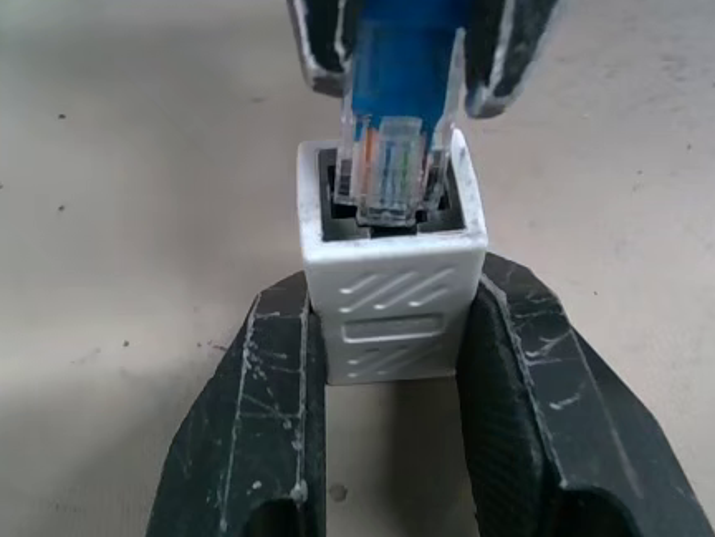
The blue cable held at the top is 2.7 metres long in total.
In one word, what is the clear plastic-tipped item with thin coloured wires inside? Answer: Connector
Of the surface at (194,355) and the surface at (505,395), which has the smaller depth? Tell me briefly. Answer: Looks like the surface at (505,395).
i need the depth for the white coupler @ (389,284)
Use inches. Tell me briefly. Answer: Somewhere near 3.0 inches.
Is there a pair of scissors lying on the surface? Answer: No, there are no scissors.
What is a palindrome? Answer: A palindrome is a word or phrase that reads the same forwards and backwards.
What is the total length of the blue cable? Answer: 2.7 metres
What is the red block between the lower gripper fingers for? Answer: The block there is white, not red.
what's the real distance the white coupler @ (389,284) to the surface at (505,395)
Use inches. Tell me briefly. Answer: Close to 0.7 inches.
